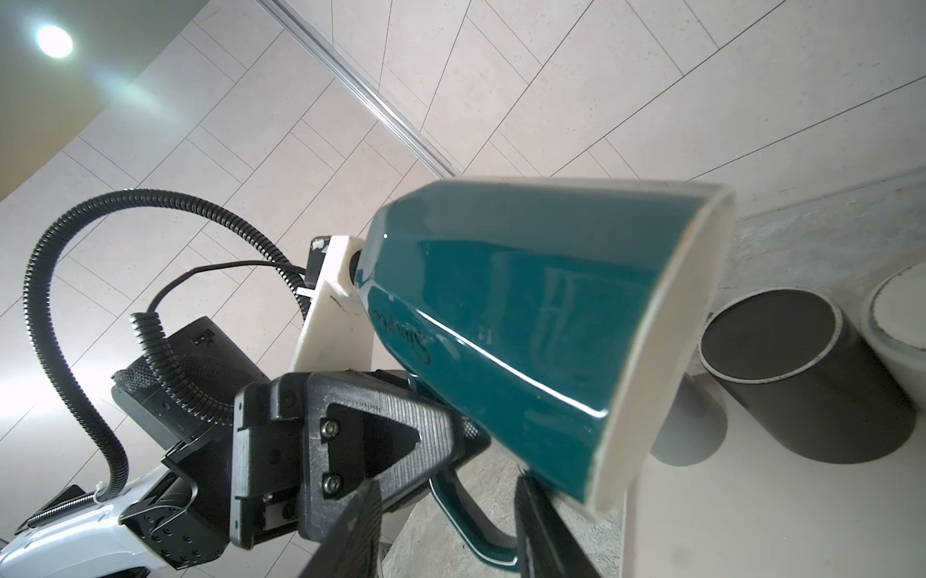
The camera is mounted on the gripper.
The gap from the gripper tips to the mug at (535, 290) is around 63 mm.
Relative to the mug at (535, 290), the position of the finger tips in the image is lower.
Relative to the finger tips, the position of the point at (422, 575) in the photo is lower.
